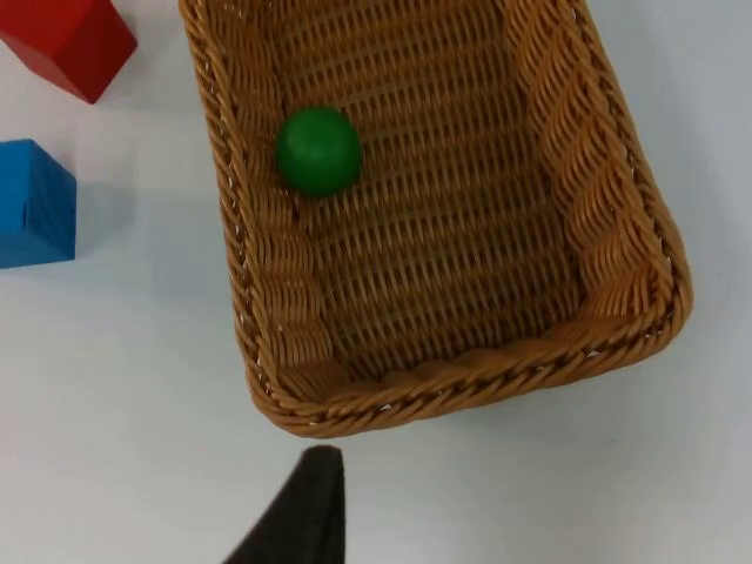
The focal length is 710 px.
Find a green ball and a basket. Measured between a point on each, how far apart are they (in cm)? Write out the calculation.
Green ball: at (319, 152), depth ~ 34.6 cm
Basket: at (253, 270), depth ~ 31.6 cm
Offset across the image ~ 6.5 cm
Depth offset = 34.6 - 31.6 = 3.0 cm
Total distance = sqrt(offset across the image**2 + depth offset**2) = sqrt(6.5**2 + 3.0**2) = 7.2 cm
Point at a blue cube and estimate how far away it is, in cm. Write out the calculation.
Pixel: (34, 203)
Opposite edges: (38, 145), (38, 263)
Size in pixels = 263 - 145 = 118 px
Physical size ~ 6.3 cm
Distance = focal length * physical size / size in pixels = 710 * 6.3 / 118 = 37.9 cm
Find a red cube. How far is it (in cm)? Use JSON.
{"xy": [69, 40], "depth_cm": 38.0}
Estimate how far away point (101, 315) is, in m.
0.38
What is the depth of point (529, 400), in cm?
35.4
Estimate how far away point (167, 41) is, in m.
0.43
